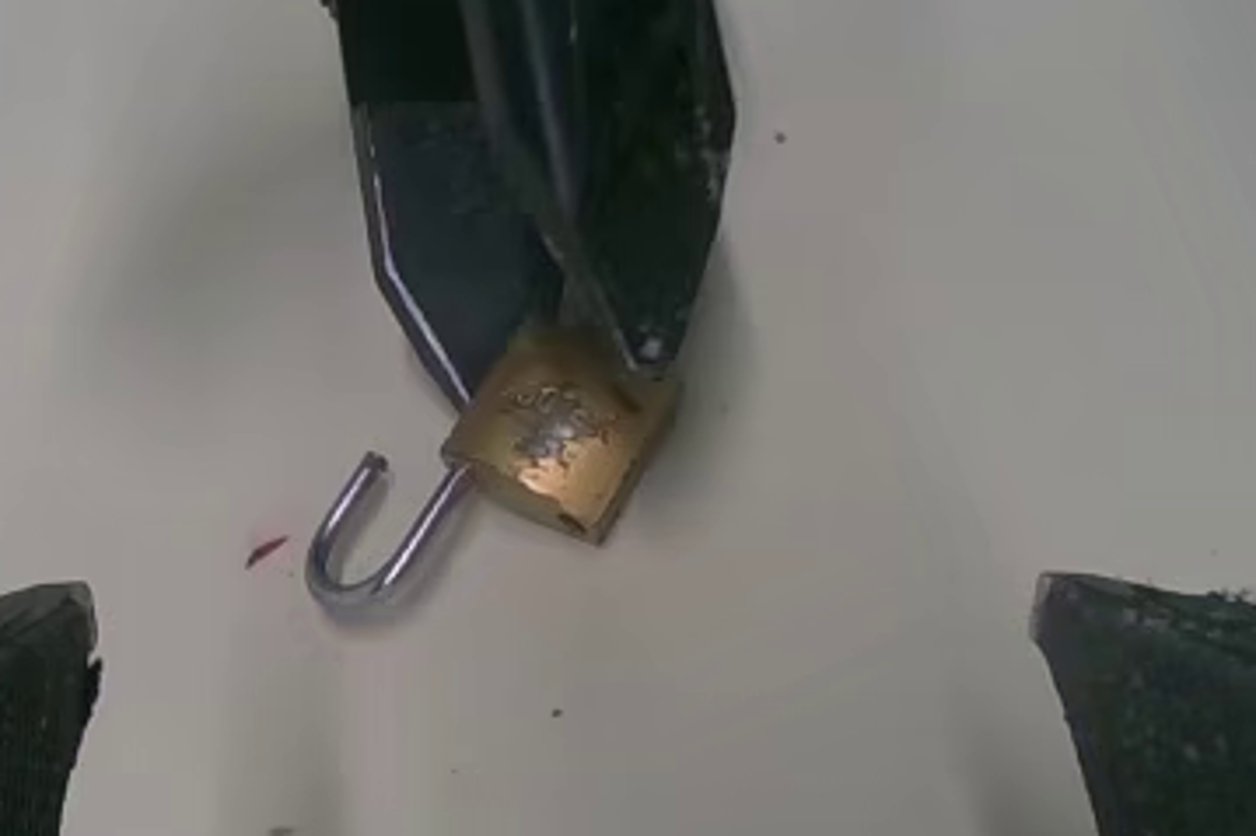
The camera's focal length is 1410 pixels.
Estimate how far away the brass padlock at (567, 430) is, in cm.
17.8
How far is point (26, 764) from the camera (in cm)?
9.0
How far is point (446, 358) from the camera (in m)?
0.178
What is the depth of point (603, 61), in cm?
13.3
